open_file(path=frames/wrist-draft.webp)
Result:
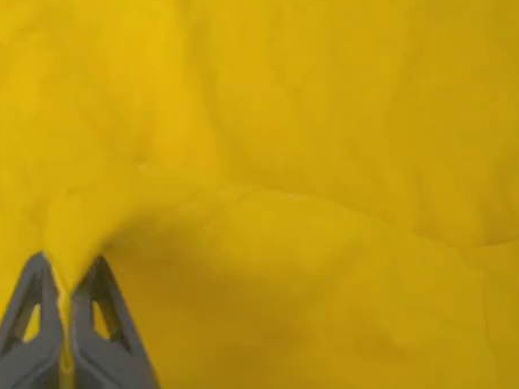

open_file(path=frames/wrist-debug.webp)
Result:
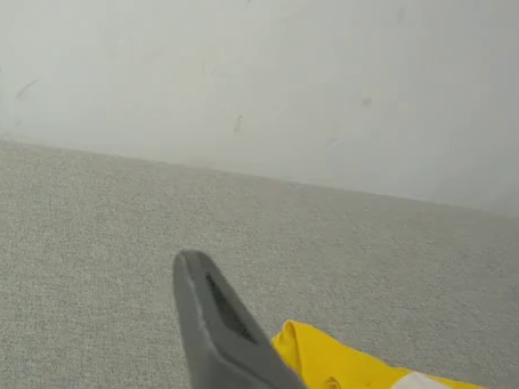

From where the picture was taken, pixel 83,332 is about 0.255 m away.
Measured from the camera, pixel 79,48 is 0.524 m away.
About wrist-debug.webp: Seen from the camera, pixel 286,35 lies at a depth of 0.578 m.
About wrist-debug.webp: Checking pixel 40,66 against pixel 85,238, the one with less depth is pixel 85,238.
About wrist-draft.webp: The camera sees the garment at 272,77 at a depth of 0.214 m.
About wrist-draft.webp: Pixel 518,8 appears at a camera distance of 0.281 m.
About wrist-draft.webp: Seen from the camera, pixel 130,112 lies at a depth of 0.184 m.
